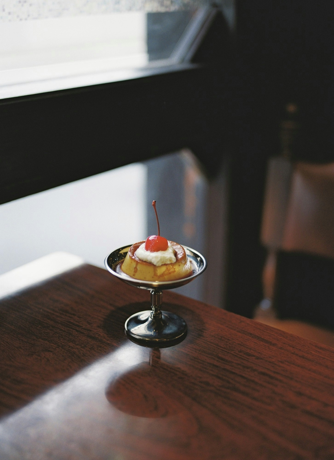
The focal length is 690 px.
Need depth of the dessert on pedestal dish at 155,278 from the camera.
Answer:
68 centimetres
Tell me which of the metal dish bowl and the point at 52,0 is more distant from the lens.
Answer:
the point at 52,0
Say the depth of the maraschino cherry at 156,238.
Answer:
70 centimetres
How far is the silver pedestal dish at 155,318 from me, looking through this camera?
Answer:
72 centimetres
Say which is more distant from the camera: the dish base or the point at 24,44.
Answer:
the point at 24,44
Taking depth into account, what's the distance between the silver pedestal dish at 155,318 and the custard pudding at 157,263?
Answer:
7 centimetres
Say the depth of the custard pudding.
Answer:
68 centimetres
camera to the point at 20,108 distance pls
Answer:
81 centimetres
